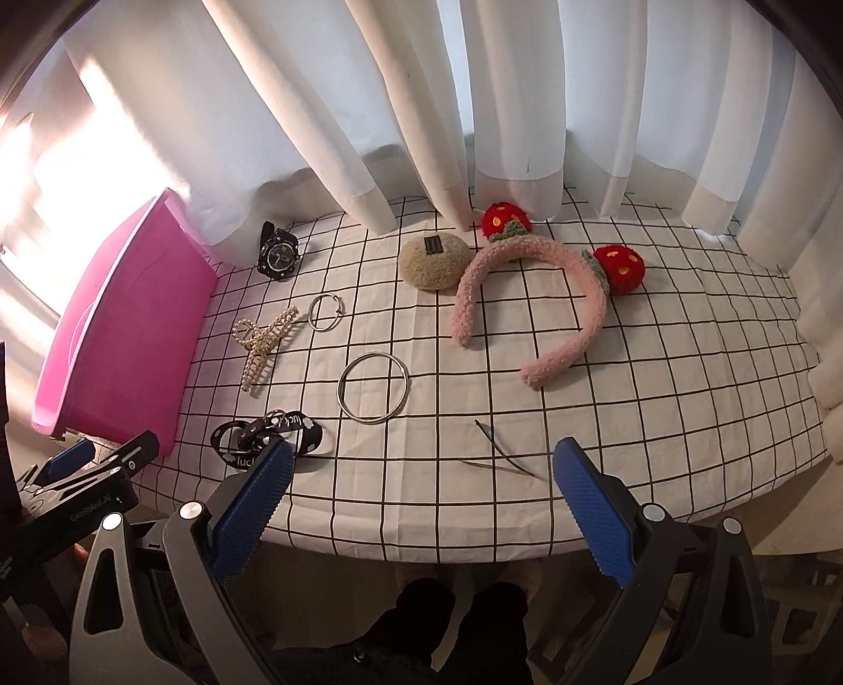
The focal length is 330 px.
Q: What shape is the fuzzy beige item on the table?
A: It is a rounded oval.
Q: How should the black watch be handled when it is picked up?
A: Grip it gently by the strap so the face doesn't get scratched.
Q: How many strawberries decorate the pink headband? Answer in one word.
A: Two
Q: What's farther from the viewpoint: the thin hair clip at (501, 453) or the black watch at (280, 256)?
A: The black watch is the farther one.
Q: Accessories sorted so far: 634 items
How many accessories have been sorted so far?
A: 634 items
